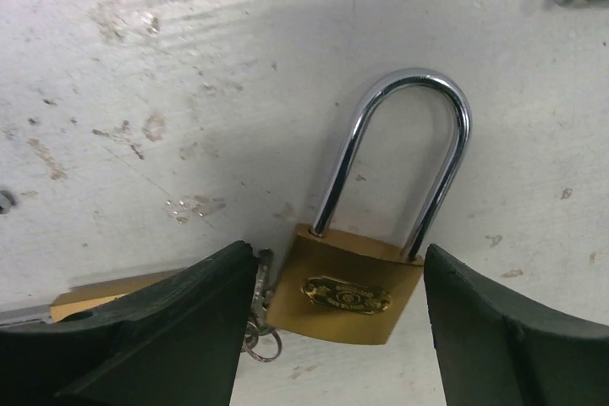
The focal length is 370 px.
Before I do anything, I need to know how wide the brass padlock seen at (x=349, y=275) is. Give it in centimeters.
4.7
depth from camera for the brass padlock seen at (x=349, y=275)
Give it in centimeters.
14.8
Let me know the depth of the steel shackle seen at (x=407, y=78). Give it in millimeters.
131
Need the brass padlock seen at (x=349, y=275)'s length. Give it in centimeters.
11.7
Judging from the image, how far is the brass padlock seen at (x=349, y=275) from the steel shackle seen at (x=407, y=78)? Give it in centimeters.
7.8
